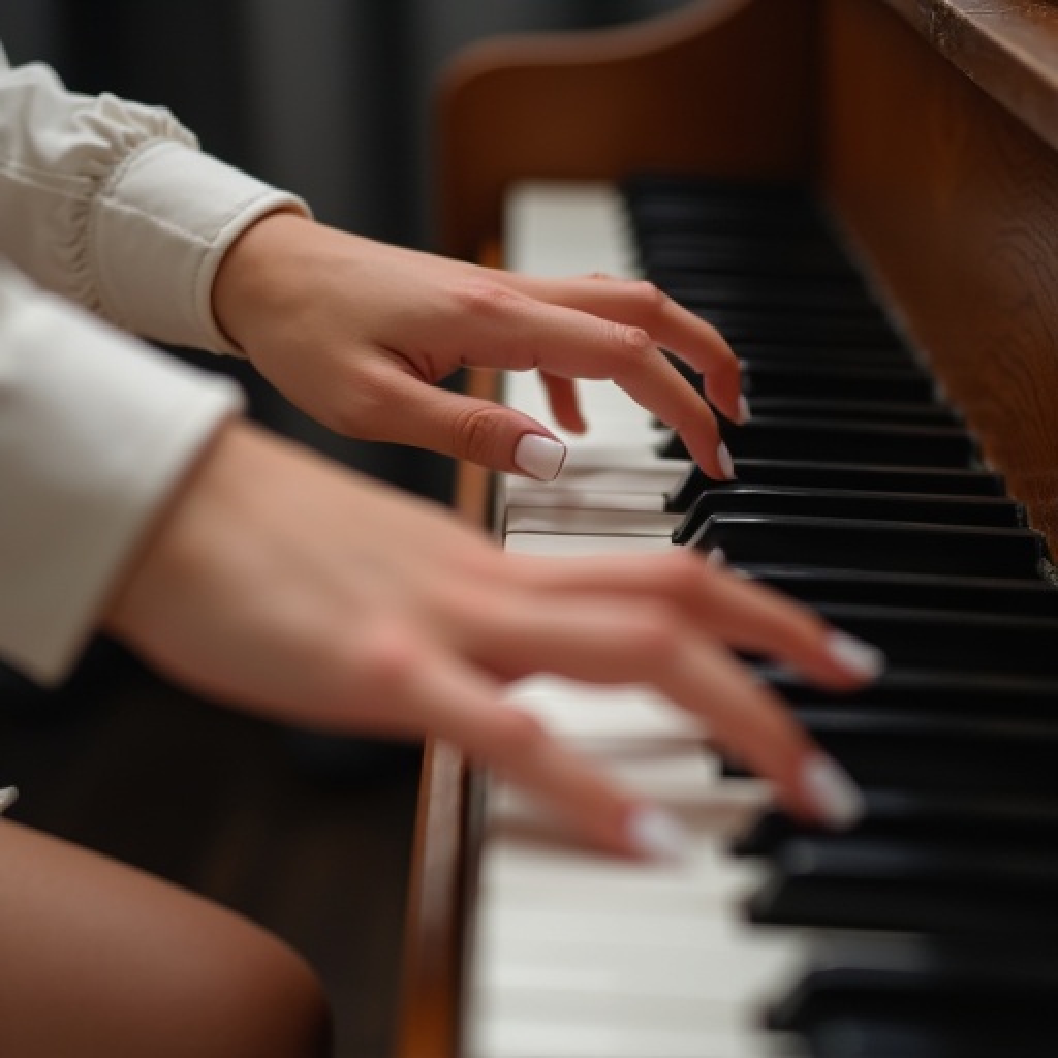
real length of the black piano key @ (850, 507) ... 93 millimetres
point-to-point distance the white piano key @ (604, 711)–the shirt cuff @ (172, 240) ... 243 millimetres
